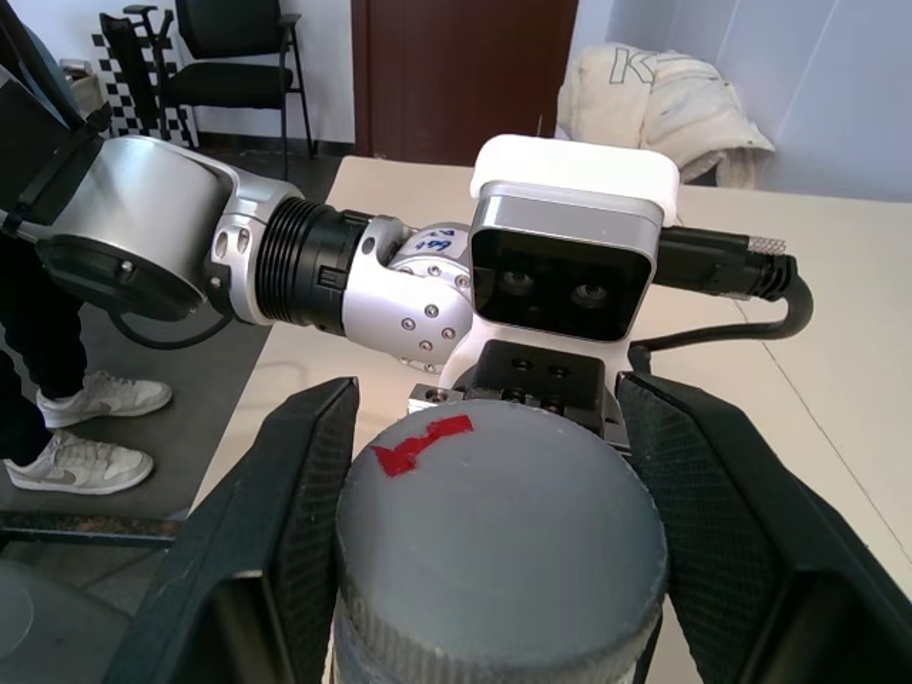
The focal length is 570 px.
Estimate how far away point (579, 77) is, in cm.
113.0
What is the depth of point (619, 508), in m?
0.079
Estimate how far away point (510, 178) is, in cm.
13.0
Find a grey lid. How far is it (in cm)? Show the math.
Location: (508, 559)
Edges: (339, 543), (664, 540)
Span in the image = √((664 - 339)² + (543 - 540)²) = 325 px
True span ≈ 4.4 cm
Depth = focal length · true span / span in the image = 570 · 4.4 / 325 = 7.7 cm
